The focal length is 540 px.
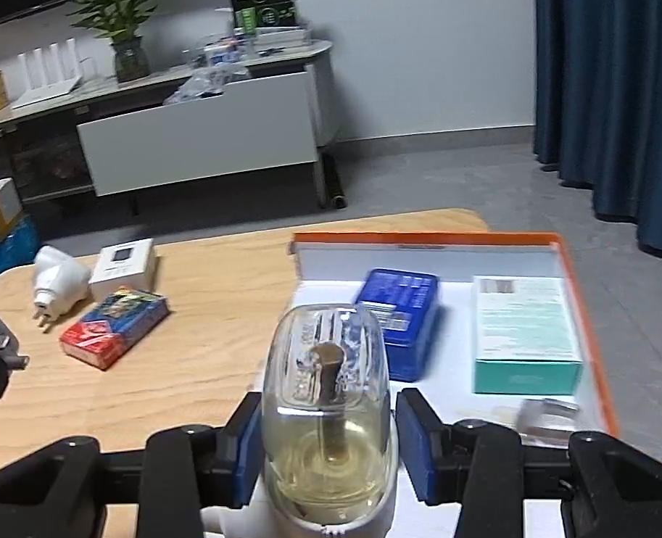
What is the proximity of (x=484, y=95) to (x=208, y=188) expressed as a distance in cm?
96.9

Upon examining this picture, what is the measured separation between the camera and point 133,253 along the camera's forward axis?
1.710 feet

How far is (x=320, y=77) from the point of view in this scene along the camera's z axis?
1.378 m

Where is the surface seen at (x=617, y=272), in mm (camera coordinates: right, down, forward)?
(645, 7, 1099)

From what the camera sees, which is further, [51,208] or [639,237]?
[51,208]

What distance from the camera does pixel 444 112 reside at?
1738 mm

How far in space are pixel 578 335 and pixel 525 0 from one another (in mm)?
1566

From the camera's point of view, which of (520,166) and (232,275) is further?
(520,166)

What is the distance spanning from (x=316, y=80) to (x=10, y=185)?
914 millimetres

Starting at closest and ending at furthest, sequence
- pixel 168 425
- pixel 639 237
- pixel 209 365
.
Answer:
pixel 168 425
pixel 209 365
pixel 639 237

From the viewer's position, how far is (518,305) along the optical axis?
0.363m

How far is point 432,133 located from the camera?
1.773 m

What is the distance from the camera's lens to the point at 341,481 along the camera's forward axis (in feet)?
0.369

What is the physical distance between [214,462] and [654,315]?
3.609 feet

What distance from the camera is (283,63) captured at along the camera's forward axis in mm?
1300

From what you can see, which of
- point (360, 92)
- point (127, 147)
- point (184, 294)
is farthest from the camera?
point (360, 92)

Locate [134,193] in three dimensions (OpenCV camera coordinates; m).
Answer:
(-0.624, -0.240, 1.632)

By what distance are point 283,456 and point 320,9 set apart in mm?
1662

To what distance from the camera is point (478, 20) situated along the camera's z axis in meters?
1.557

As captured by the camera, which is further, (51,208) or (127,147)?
(51,208)

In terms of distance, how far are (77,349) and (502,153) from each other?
1626 mm

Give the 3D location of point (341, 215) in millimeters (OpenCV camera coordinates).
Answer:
(30, -145, 1473)

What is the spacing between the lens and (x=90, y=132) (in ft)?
4.048
